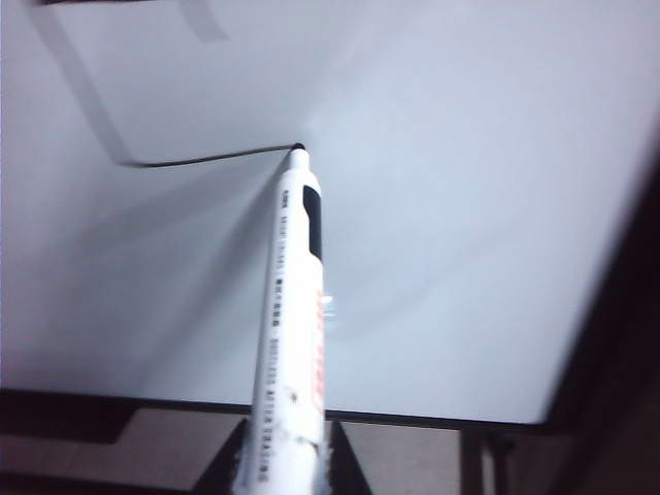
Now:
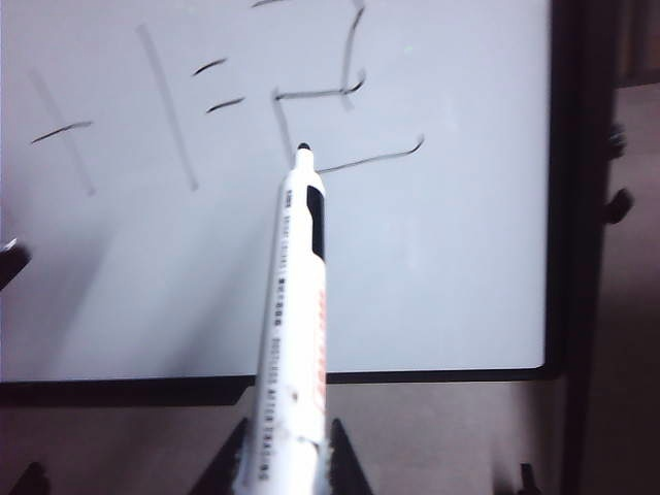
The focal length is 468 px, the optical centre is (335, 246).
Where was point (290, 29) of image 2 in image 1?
out of view
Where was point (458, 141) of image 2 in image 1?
[445, 132]
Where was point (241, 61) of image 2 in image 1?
out of view
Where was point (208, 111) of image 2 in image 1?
out of view
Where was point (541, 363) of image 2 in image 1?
[544, 419]
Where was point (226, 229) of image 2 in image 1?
[30, 248]
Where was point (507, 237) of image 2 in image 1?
[523, 288]
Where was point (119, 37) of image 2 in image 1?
out of view
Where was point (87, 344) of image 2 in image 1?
out of view
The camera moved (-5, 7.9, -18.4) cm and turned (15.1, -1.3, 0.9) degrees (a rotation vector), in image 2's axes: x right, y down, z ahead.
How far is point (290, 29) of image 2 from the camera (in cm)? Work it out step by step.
In image 1: out of view, so can't triangulate
Estimated depth ≈ 31.3 cm
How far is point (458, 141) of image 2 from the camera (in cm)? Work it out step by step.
In image 1: (445, 132)
Lens distortion: small
Corrected for the turn = (445, 132) rotated by (-15.1, 1.3, -0.9) degrees = (452, 256)
Parallax in y = 256 - 141 = 115 px
Pixels from centre = 256 - 246 = 10 px
Depth = (focal length · move down - pixels from centre · move ahead) / parallax = (468 · 7.9 - 10 · (-18.4)) / 115 = (3697.2 - (-184)) / 115 = 3881.2 / 115 = 33.7 cm
